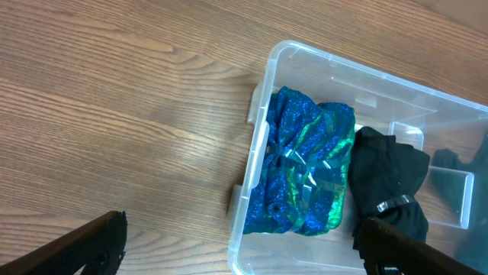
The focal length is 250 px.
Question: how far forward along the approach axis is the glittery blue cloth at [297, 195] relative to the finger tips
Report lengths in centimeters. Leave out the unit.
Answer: 20.0

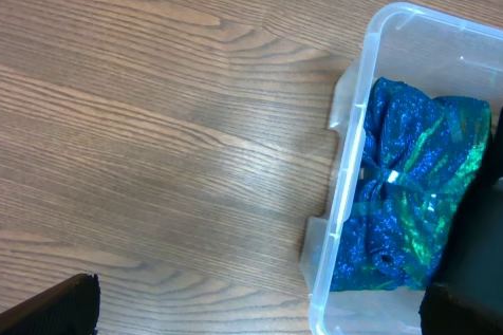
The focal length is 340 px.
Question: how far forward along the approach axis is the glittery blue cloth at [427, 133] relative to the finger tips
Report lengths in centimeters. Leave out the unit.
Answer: 24.4

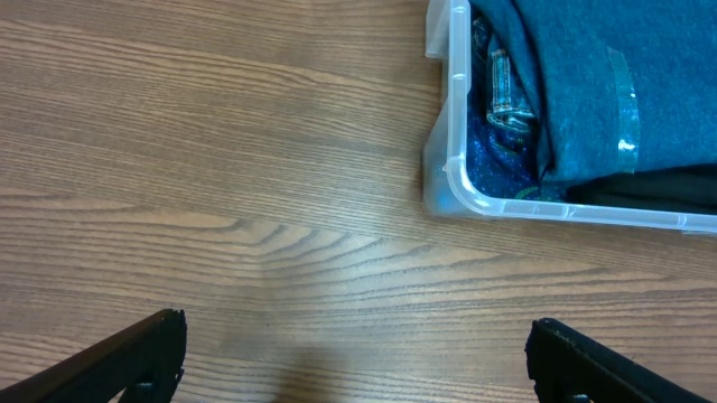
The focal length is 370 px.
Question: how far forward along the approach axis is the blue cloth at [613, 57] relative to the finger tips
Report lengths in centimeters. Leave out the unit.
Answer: 20.4

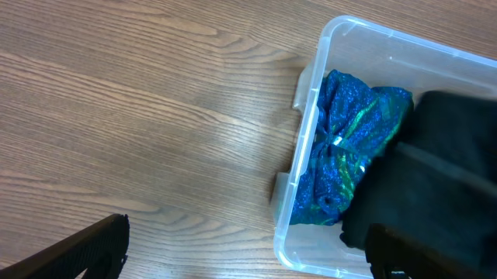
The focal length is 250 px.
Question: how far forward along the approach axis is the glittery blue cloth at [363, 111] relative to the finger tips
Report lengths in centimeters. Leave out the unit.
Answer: 24.7

